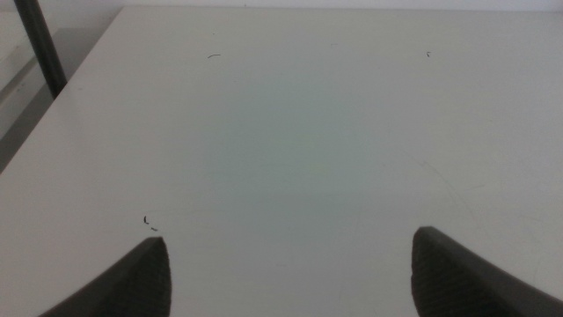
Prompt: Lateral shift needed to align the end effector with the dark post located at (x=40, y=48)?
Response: left 22.5 centimeters

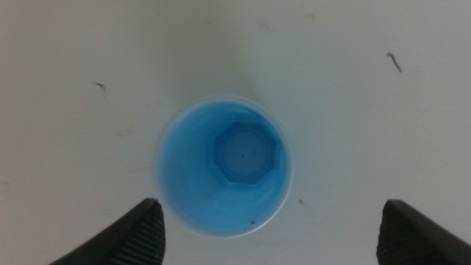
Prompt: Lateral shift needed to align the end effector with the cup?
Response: left 2.9 centimeters

